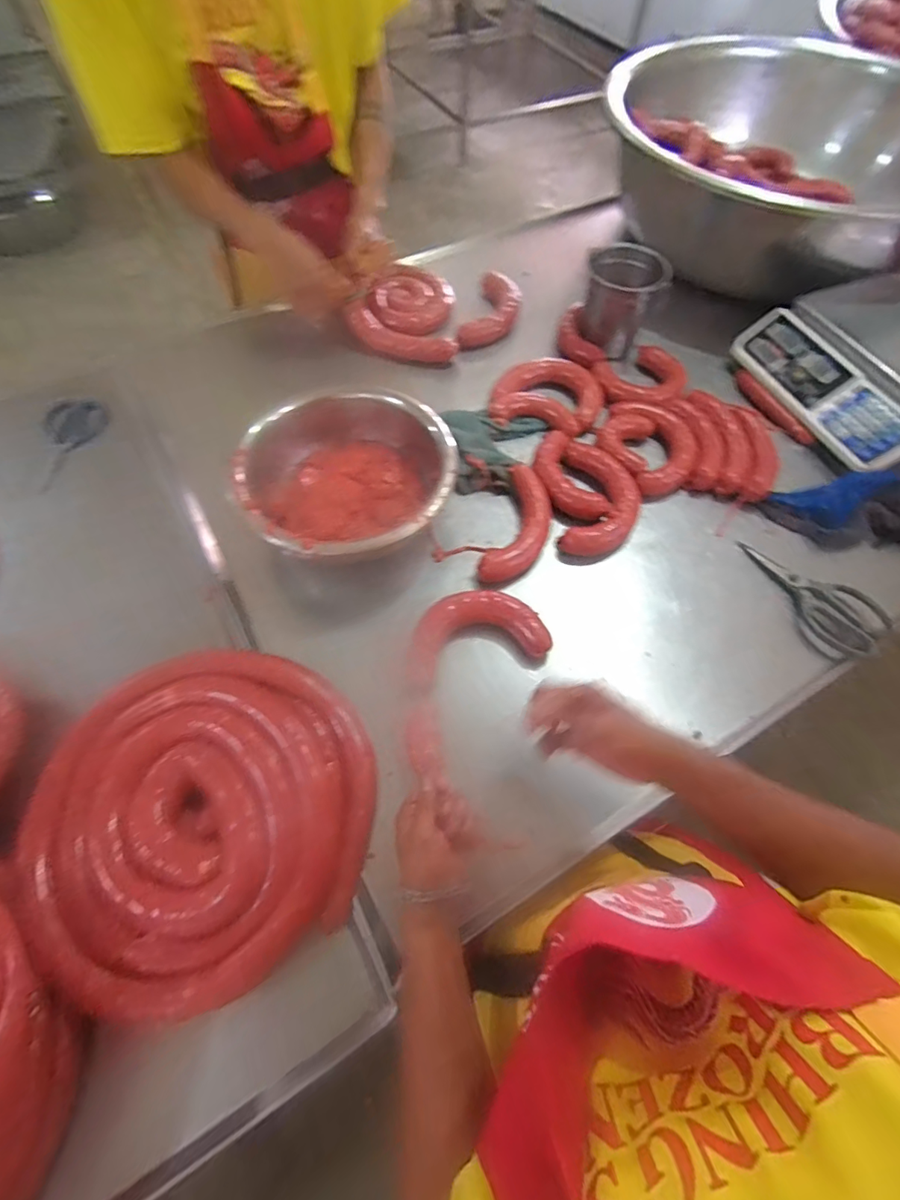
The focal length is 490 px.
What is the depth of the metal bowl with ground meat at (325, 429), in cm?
68.2
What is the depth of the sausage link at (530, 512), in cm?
71.4
